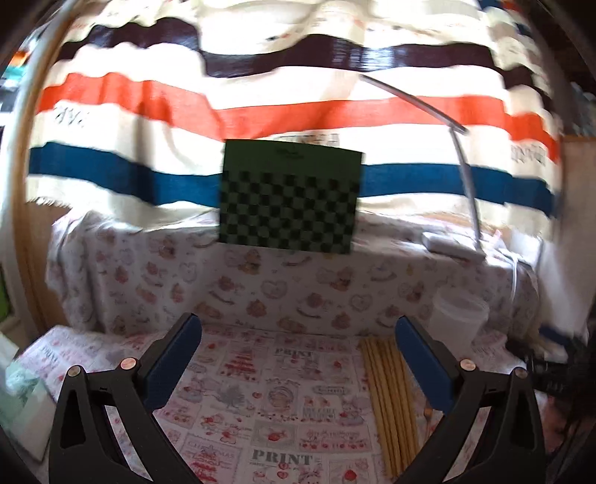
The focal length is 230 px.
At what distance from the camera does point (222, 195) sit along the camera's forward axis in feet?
0.873

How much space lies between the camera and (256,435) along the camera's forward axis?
0.536ft

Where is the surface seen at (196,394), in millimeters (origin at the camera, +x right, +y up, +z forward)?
(-111, -162, 199)

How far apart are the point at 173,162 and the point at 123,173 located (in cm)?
9.1

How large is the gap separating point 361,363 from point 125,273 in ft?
1.350

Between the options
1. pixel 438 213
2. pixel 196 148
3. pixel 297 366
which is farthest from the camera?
pixel 438 213

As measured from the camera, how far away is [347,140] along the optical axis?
1.297 feet

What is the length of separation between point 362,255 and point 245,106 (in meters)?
0.285

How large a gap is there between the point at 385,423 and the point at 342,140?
45.0 centimetres

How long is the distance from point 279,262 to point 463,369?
27.2 centimetres

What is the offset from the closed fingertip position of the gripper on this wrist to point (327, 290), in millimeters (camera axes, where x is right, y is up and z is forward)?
(45, -27, 199)

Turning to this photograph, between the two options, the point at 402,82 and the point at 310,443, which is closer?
the point at 310,443

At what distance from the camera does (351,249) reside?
0.952 feet

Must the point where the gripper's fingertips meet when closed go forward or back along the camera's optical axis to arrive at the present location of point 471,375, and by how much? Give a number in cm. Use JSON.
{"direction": "back", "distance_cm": 7.9}

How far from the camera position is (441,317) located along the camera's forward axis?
264mm

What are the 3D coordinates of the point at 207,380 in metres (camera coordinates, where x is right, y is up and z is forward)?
(-0.106, -0.157, 0.225)

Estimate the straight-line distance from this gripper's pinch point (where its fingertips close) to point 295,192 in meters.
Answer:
0.170

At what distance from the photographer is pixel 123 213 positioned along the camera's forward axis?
11.04 inches

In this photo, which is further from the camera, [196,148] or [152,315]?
[152,315]

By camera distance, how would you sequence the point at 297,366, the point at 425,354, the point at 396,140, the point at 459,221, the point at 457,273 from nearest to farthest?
the point at 425,354 → the point at 297,366 → the point at 457,273 → the point at 396,140 → the point at 459,221

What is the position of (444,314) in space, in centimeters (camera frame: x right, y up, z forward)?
(20.4, -9.1, 25.9)

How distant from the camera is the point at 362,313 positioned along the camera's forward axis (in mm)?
343

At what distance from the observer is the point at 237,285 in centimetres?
32.2

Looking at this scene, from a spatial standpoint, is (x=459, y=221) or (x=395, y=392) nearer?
(x=395, y=392)

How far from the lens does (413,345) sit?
0.273ft

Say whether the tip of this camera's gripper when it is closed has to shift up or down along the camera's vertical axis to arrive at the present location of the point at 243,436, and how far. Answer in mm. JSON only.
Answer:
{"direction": "down", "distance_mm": 144}

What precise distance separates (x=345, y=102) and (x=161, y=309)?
1.673ft
